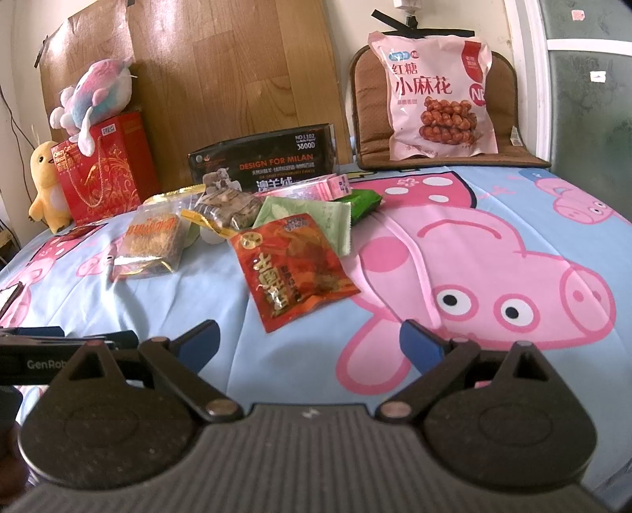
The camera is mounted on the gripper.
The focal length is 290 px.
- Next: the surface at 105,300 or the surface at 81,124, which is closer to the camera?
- It looks like the surface at 105,300 is nearer.
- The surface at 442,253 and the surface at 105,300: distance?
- Close to 12.1 inches.
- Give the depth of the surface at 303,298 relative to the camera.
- It's 7.7 inches away.
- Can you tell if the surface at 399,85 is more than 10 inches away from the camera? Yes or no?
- Yes.
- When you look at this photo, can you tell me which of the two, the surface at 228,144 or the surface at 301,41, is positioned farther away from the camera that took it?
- The surface at 301,41 sits farther back.
